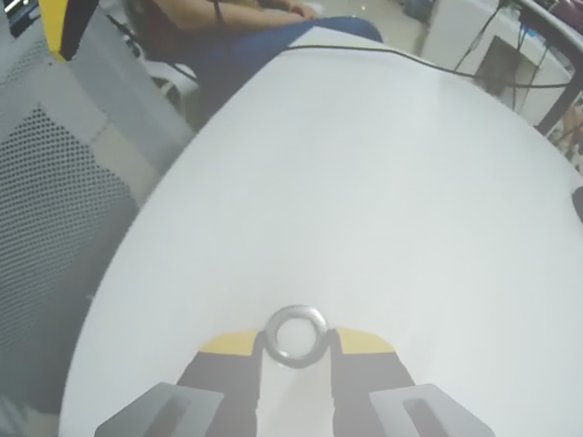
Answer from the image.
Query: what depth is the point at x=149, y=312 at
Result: 5.0 inches
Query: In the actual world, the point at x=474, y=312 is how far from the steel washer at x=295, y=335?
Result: 4.7 inches
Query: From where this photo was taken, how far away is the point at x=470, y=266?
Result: 5.2 inches
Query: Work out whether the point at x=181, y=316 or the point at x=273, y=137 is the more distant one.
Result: the point at x=273, y=137
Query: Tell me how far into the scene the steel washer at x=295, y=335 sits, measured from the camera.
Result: 4.8 inches
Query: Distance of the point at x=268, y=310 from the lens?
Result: 5.0 inches
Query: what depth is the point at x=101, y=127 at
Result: 5.5 inches
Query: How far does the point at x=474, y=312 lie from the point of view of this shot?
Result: 4.7 inches
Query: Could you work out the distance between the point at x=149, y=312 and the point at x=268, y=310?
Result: 3.0 inches
